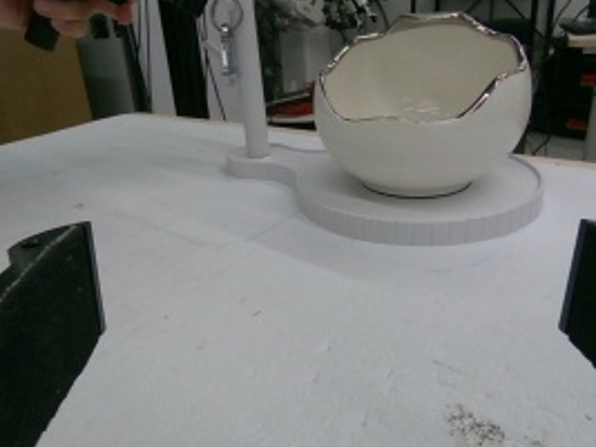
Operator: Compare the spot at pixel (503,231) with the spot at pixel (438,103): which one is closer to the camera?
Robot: the spot at pixel (503,231)
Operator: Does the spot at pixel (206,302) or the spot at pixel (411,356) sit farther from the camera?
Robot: the spot at pixel (206,302)
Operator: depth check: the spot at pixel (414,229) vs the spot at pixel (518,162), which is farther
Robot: the spot at pixel (518,162)
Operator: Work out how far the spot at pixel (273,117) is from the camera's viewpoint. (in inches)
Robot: 119.2 inches
